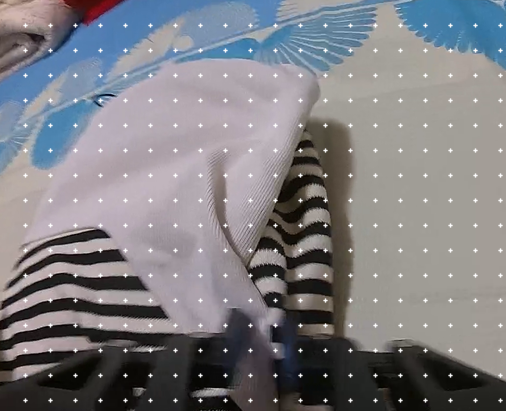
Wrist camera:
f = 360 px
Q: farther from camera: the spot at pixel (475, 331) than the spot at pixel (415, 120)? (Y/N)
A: N
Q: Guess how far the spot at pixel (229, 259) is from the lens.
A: 155 mm.
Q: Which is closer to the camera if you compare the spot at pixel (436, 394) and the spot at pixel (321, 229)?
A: The spot at pixel (436, 394).
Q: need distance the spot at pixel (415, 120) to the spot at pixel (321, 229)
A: Approximately 144 mm.
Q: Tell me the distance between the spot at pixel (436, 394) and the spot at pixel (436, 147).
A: About 220 mm.
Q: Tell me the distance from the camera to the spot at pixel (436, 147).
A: Around 241 mm.
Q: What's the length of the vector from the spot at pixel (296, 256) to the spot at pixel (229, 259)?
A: Estimated: 37 mm.
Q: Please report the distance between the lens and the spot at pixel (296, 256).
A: The depth is 175 mm.
